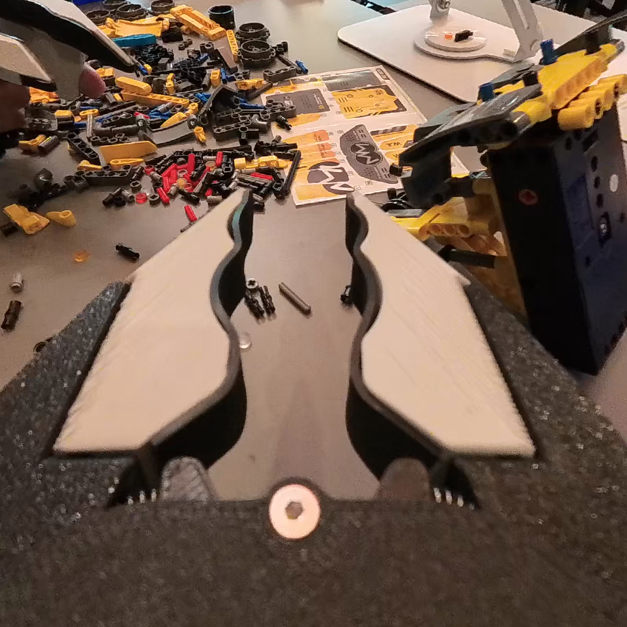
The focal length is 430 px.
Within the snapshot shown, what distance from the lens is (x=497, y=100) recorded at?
0.410 feet

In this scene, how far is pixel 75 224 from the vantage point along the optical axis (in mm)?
273

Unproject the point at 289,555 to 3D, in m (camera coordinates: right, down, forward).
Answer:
(-0.003, 0.026, 0.055)

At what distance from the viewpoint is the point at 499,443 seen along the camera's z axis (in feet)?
0.23

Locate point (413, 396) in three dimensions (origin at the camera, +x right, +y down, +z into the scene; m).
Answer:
(0.016, 0.012, 0.074)

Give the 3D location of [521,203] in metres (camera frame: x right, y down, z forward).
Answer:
(0.080, -0.044, 0.162)

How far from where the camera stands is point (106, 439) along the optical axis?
0.07 metres

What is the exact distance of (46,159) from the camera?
31.4 centimetres

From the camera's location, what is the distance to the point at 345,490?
0.18m

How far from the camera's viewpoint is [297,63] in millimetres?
400

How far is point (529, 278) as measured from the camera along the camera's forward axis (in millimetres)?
183

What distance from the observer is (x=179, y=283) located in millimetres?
93
